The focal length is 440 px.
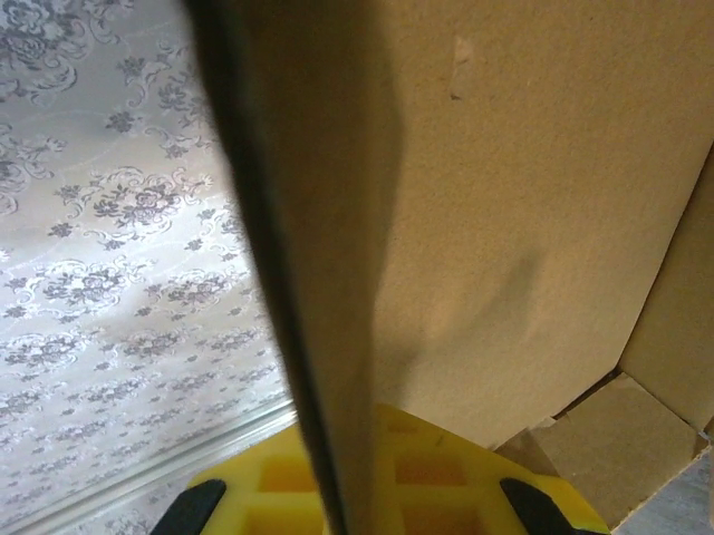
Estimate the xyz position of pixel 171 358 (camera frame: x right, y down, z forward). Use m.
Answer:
(-0.193, 0.093, 0.447)

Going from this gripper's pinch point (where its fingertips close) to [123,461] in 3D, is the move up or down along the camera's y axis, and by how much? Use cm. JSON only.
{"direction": "down", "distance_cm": 23.8}

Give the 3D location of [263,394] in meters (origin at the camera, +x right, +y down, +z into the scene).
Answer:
(-0.139, 0.185, 0.638)

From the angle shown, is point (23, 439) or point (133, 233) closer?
point (133, 233)

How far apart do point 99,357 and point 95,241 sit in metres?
0.154

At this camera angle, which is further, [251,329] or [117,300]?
[251,329]

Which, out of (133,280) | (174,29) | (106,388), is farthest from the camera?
(106,388)

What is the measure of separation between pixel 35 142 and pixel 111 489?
1.967 ft

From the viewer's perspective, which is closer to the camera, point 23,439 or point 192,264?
point 192,264

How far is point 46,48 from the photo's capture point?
0.192 metres

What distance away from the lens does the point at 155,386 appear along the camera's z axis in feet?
1.571

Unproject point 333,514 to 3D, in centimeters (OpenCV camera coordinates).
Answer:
(-0.3, 3.2, 5.6)

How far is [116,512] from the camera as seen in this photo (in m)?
0.630

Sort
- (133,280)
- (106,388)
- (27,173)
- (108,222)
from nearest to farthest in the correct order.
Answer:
(27,173), (108,222), (133,280), (106,388)

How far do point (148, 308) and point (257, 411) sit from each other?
36.2 cm

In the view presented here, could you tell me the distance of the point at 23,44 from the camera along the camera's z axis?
0.188 m

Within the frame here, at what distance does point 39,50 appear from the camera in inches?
7.55

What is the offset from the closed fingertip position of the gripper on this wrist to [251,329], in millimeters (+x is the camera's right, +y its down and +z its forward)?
(-117, 31, 379)

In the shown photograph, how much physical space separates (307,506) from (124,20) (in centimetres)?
22.4

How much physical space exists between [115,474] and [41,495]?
3.38 inches

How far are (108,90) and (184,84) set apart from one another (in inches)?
1.45

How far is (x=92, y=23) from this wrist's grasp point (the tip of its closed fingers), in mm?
212

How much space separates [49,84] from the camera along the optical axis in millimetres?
203

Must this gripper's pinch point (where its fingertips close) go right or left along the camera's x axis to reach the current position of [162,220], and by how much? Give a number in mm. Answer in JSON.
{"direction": "left", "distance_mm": 136}

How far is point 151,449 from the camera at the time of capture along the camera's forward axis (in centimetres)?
62.0

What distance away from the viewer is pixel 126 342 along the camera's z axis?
392 mm

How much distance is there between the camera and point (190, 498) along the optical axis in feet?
0.199
